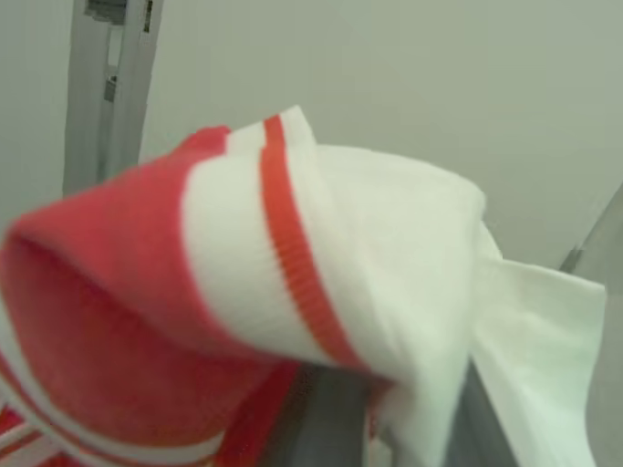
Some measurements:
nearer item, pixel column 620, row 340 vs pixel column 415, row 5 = Pixel column 620, row 340
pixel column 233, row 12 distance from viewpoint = 51 centimeters
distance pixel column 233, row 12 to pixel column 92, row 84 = 18 centimeters
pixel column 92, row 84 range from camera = 53 centimeters
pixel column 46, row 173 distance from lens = 57 centimeters
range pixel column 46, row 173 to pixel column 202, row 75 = 22 centimeters
